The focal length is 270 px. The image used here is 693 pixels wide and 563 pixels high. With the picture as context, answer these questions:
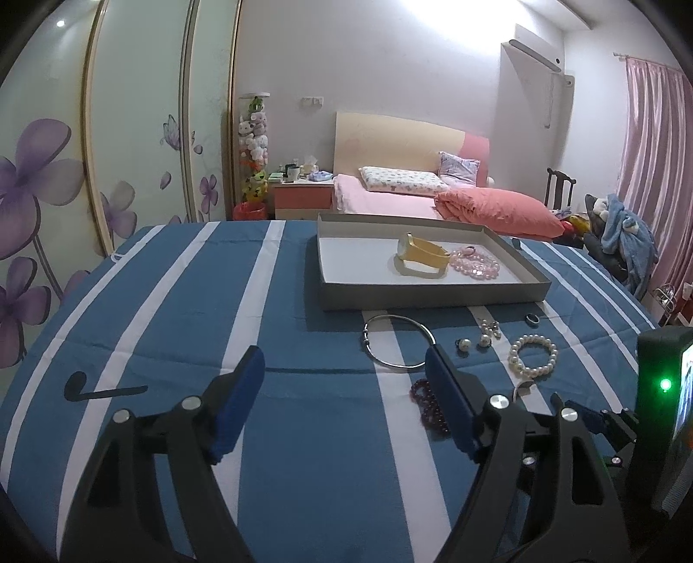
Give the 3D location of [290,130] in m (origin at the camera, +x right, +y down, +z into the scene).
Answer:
(-0.459, -1.272, 1.929)

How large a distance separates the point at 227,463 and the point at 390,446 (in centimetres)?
11.3

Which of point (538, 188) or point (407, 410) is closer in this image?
point (407, 410)

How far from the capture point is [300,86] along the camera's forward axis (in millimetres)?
1726

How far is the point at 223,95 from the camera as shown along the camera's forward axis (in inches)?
59.83

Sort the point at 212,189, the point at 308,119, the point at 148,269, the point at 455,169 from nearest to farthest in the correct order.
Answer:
the point at 148,269, the point at 212,189, the point at 308,119, the point at 455,169

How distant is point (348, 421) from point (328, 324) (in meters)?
0.106

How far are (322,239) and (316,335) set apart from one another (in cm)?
20.9

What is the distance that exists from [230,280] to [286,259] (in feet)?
0.282

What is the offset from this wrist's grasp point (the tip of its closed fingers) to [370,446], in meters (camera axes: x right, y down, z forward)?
(0.018, 0.078, 0.028)

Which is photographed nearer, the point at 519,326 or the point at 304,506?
the point at 304,506

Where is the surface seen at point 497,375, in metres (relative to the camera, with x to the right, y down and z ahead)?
(0.145, 0.088, 0.213)

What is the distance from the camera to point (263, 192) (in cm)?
197.7

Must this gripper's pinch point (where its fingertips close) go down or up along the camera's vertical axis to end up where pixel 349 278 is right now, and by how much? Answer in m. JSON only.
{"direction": "up", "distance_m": 0.040}

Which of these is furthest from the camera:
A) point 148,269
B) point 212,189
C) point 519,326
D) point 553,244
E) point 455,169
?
point 455,169

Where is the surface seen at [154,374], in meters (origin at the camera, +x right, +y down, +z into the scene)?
(-0.169, 0.081, 0.180)

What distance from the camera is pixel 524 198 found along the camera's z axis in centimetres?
128.6

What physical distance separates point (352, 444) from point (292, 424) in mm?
45

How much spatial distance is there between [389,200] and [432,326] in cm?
152.8

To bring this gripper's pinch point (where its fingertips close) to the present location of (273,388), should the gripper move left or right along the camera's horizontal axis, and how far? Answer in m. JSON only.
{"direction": "left", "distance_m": 0.056}

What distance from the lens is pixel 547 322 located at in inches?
11.02

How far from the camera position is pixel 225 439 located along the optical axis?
6.6 centimetres

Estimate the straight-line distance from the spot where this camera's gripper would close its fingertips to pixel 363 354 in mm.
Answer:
107

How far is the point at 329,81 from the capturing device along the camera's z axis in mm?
1730

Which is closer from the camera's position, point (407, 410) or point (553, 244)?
point (407, 410)

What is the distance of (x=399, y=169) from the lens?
213.0 centimetres

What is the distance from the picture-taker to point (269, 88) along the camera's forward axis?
1697 millimetres
